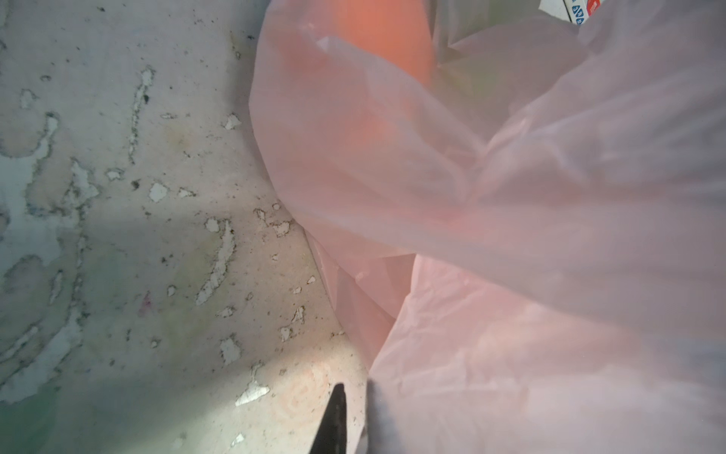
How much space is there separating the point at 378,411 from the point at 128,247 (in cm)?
12.2

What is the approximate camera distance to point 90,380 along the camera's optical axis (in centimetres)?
10.5

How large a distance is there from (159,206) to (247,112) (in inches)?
2.46

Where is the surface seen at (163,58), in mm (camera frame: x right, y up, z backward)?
(-90, 84, -120)

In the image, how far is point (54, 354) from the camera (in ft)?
0.328

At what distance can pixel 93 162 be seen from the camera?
0.354 ft

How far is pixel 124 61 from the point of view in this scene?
0.114m

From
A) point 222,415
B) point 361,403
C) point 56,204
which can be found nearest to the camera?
point 56,204

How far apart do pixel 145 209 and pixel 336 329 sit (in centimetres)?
11.3

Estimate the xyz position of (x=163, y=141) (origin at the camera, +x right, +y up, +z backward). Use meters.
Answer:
(-0.089, 0.047, -0.119)

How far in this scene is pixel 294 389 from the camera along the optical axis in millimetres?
143

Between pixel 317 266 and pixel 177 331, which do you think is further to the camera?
pixel 317 266

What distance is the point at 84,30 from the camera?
0.108m

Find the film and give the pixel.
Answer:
[550, 235]

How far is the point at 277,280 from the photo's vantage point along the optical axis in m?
0.141

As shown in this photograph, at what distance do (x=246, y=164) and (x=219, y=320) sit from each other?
0.076 meters

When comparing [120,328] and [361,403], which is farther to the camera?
[361,403]

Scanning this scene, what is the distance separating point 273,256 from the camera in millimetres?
141
